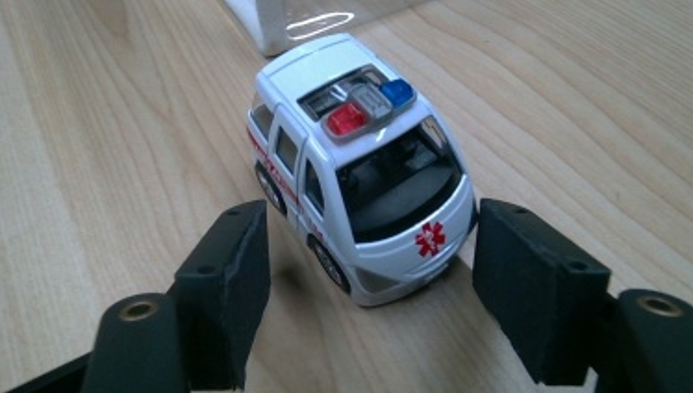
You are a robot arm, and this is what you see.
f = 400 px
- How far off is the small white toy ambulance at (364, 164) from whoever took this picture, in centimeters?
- 8 cm.
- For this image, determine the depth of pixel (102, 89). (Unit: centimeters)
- 14 cm.
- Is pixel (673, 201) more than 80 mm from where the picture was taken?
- Yep.
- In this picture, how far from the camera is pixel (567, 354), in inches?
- 3 in.
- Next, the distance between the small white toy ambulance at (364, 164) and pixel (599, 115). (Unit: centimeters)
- 11 cm.
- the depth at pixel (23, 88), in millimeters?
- 144 mm.
